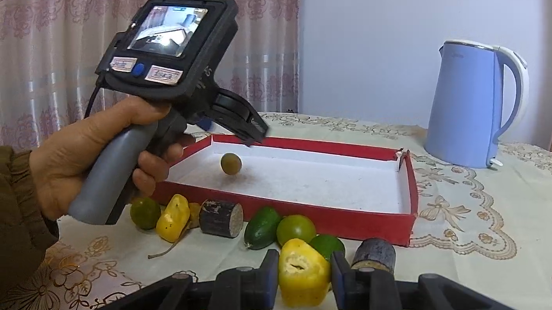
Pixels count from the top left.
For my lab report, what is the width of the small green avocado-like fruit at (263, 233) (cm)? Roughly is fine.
3 centimeters or so.
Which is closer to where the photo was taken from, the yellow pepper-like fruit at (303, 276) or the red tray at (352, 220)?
The yellow pepper-like fruit, by the look of it.
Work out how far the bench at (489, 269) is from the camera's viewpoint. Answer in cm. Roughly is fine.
About 23 centimeters from the camera.
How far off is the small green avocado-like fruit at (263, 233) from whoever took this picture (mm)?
That's 255 millimeters.
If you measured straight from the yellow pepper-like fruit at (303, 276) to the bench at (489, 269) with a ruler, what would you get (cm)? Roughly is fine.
Looks like 21 centimeters.
